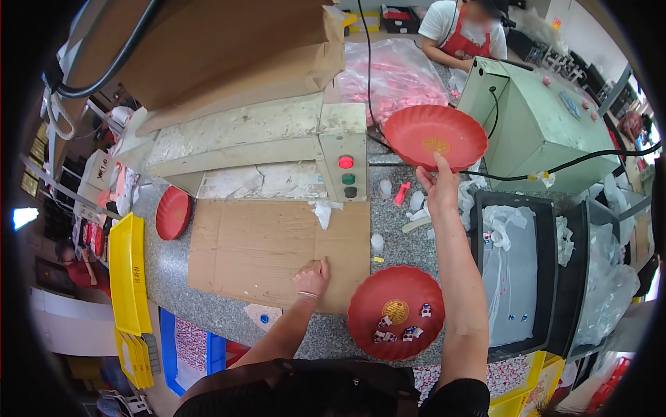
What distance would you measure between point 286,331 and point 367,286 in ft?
0.77

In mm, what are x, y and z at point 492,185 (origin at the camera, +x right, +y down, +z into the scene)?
(482, -67, 560)

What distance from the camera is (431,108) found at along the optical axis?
1.661 feet

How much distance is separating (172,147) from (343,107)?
1.545ft

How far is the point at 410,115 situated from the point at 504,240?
0.44m

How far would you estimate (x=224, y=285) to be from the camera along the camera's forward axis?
0.59m

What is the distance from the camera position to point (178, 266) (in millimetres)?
645

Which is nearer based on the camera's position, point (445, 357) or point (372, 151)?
point (445, 357)

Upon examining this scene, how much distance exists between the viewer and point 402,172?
2.051 ft

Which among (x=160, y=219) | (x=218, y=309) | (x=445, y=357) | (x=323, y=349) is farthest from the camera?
(x=160, y=219)

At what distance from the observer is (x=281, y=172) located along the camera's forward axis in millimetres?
656

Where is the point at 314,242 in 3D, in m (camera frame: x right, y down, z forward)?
(-0.079, 0.099, 0.589)

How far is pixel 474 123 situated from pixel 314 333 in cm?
69.6

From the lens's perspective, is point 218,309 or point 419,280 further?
point 218,309

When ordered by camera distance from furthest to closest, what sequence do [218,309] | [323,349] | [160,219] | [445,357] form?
[160,219], [218,309], [323,349], [445,357]

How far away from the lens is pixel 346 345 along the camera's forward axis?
1.624 feet

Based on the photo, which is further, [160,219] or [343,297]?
[160,219]

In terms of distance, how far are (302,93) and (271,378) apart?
0.49m

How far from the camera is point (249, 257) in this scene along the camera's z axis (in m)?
0.60

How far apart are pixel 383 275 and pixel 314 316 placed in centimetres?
22.4

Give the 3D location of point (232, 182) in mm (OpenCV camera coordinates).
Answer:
(-389, -86, 679)

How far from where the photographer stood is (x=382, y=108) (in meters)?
0.61

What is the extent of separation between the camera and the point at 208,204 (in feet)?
2.25
